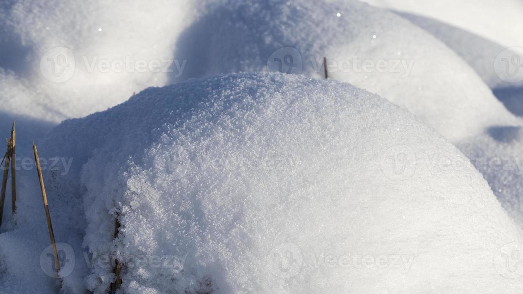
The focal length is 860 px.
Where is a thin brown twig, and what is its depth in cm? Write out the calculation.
Position in the image: (46, 210)
Endpoints: (34, 141), (57, 275)
Apparent span = √((57 − 34)² + (275 − 141)²) = 136 px
Actual span ≈ 13.0 cm
Distance = focal length × actual span ÷ apparent span = 860 × 13.0 ÷ 136 = 82.2 cm
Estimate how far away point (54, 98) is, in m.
1.11
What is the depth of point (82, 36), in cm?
113.7
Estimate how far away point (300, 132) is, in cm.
83.6
